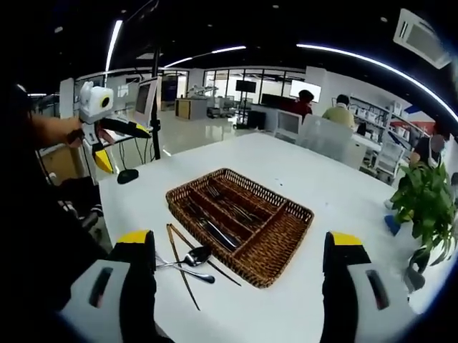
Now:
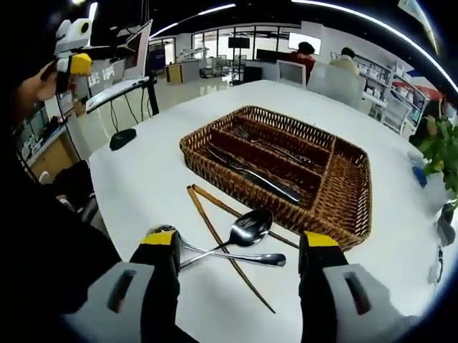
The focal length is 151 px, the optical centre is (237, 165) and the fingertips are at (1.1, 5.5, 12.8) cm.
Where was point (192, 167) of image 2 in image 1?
[172, 212]
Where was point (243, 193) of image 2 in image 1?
[198, 235]
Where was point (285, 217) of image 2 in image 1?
[219, 254]
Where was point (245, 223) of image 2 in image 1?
[195, 253]
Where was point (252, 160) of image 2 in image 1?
[213, 214]
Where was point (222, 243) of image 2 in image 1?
[179, 261]
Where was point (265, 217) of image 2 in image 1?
[207, 252]
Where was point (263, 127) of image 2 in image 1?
[228, 190]
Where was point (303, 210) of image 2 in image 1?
[227, 251]
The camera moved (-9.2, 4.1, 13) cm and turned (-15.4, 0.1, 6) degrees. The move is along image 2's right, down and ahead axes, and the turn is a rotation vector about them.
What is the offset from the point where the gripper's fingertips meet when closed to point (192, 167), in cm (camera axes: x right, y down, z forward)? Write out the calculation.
Same point in image 1: (172, 212)
Lens distortion: too large to triangulate
Estimated depth ≈ 28.9 cm
Right of the camera ≈ -9.0 cm
Down from the camera ≈ 0.3 cm
Offset = (right, down, depth) − fingertips = (-9.0, 0.3, 28.9) − (1.1, 5.5, 12.8) = (-10.1, -5.2, 16.1) cm
Would closing now pinch that exact spot? no
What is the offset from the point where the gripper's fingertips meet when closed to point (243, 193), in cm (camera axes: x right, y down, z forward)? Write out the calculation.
Same point in image 1: (198, 235)
Lens distortion: too large to triangulate
Estimated depth ≈ 22.8 cm
Right of the camera = (x − centre x) × depth ÷ focal length = (243 − 237) × 22.8 ÷ 151 = 0.9 cm
Down from the camera = (y − centre y) × depth ÷ focal length = (193 − 165) × 22.8 ÷ 151 = 4.2 cm
Offset = (right, down, depth) − fingertips = (0.9, 4.2, 22.8) − (1.1, 5.5, 12.8) = (-0.2, -1.3, 10.0) cm
Would closing now pinch that exact spot? no
